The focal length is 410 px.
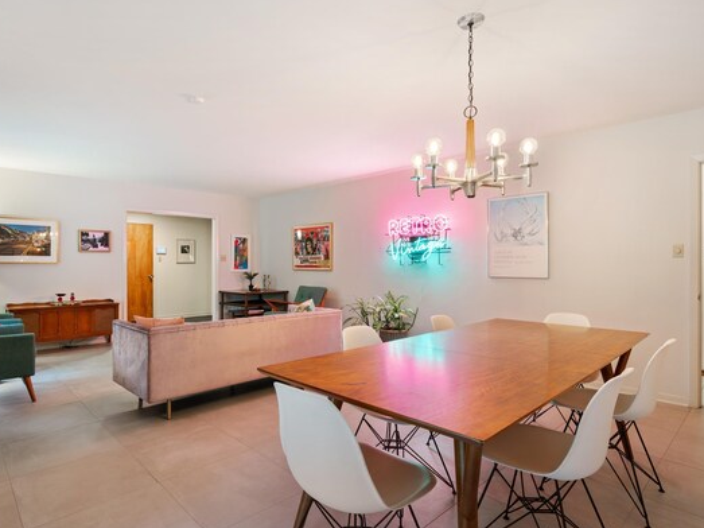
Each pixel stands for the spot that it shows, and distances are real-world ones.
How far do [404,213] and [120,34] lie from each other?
3949 millimetres

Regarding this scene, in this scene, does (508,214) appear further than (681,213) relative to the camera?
Yes

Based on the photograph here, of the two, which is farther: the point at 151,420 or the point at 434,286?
the point at 434,286

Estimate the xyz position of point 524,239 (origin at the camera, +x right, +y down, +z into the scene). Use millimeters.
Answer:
(1816, -266, 4444)

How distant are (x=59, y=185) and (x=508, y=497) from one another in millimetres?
6508

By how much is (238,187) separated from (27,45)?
4.58 m

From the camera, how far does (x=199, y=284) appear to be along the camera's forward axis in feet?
28.9

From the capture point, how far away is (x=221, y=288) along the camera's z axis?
24.3 feet

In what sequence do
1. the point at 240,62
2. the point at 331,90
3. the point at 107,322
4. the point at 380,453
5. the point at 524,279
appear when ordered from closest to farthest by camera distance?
the point at 380,453 < the point at 240,62 < the point at 331,90 < the point at 524,279 < the point at 107,322

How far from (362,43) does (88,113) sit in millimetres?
2480

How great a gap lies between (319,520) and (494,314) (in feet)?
10.9

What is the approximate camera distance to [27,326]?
498cm

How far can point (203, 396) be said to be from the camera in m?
3.70

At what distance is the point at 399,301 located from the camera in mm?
5439

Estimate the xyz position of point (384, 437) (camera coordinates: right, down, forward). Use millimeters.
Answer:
(223, 1231, 2922)

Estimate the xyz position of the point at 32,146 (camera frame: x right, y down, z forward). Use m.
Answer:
(-3.46, -1.28, 4.16)

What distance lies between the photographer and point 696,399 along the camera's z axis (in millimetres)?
3628

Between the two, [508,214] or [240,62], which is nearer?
[240,62]

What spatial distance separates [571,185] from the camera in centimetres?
417

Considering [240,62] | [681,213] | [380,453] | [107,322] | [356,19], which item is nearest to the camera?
[380,453]

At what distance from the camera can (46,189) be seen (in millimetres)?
5459

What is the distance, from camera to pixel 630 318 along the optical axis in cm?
389

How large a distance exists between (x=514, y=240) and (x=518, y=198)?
0.45 m
